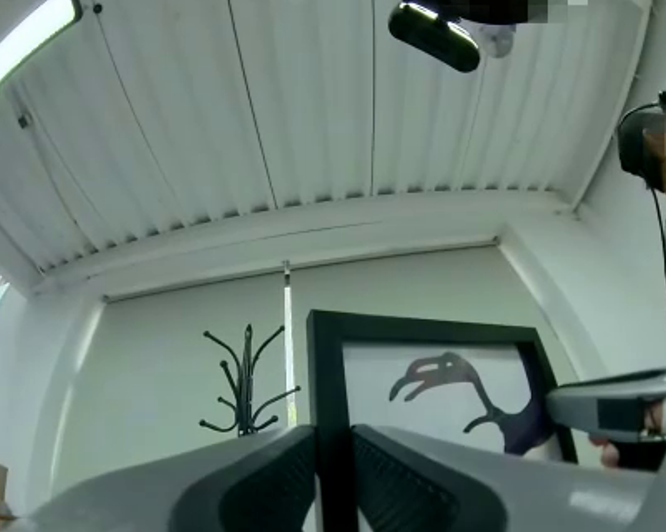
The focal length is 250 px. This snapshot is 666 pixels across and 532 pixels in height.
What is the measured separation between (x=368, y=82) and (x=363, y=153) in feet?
1.479

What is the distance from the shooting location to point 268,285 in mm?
1731

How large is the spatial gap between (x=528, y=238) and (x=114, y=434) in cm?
308.6

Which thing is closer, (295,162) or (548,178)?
(295,162)

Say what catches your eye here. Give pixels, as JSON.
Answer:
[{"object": "black bar", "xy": [330, 416]}]

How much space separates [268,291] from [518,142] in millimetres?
2177

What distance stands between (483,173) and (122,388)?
118.87 inches

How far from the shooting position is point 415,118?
1493 millimetres

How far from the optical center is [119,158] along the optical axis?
1342 mm

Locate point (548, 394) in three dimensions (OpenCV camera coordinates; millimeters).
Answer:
(157, 87, 134)

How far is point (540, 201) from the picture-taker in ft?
6.013

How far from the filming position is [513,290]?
1553 millimetres

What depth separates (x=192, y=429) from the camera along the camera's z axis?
1.047 m

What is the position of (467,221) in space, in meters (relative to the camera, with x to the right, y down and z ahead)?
(1.015, -0.354, 1.804)

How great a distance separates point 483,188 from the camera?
6.248ft

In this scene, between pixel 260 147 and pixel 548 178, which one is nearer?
pixel 260 147

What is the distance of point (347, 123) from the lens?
1483 mm

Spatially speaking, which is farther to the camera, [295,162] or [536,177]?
[536,177]
